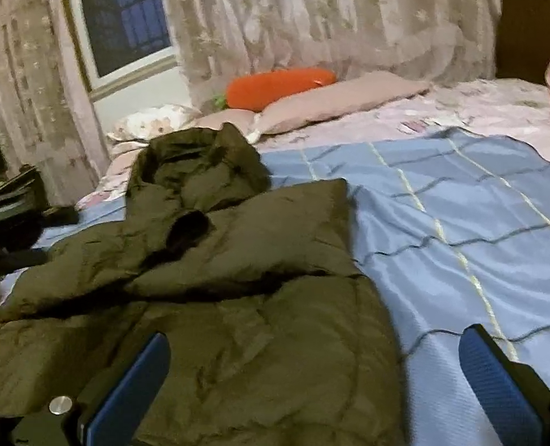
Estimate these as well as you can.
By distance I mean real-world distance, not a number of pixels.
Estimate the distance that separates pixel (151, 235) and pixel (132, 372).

36.4 centimeters

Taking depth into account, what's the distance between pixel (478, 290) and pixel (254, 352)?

22.3 centimeters

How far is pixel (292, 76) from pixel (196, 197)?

107.9 centimeters

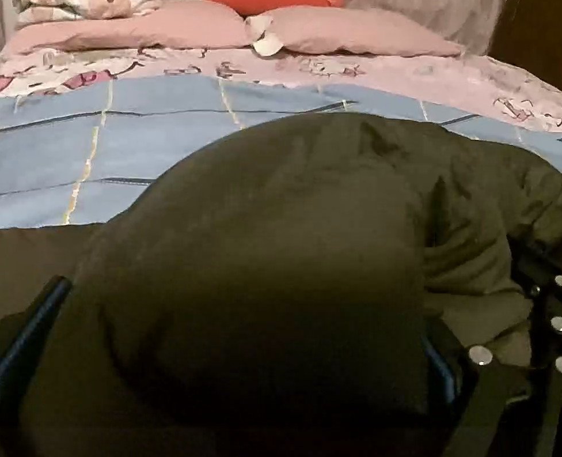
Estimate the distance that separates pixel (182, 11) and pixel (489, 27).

137.1 centimeters

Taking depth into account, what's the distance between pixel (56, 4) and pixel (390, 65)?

86.0 centimeters

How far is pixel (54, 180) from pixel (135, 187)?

8.0 centimeters

